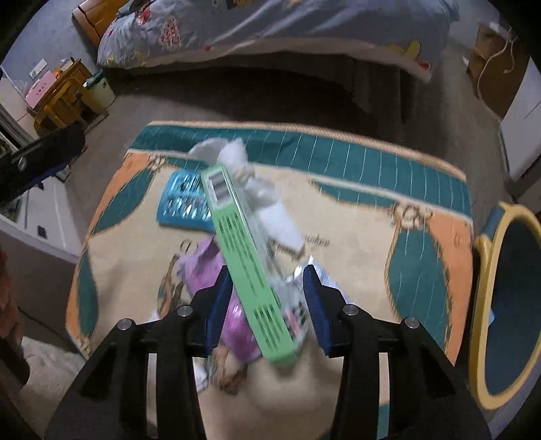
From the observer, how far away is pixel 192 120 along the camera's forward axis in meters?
0.64

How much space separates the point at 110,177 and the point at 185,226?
701 millimetres

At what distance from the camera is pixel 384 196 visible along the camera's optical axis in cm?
18.3

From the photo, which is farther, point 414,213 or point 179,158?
point 179,158

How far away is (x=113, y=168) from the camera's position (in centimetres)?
65.3

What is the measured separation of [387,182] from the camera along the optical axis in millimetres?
186

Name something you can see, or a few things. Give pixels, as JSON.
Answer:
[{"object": "yellow-rimmed bin", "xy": [507, 305]}, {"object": "silver foil packet", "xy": [294, 298]}, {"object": "green medicine box", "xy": [248, 270]}]

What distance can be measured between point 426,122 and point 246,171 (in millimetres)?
674

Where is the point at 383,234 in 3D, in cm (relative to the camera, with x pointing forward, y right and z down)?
(17.1, 10.7, 1.2)

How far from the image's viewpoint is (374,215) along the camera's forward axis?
0.588ft

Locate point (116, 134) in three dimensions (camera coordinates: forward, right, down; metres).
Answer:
(0.754, -0.739, -0.427)

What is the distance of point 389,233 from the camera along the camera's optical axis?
170 mm

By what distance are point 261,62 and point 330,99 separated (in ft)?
0.85

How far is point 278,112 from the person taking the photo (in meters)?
0.58

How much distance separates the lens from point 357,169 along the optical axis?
19.9cm

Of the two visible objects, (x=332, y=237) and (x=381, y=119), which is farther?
(x=381, y=119)

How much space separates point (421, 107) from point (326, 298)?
70.9 centimetres

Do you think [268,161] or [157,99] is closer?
[268,161]
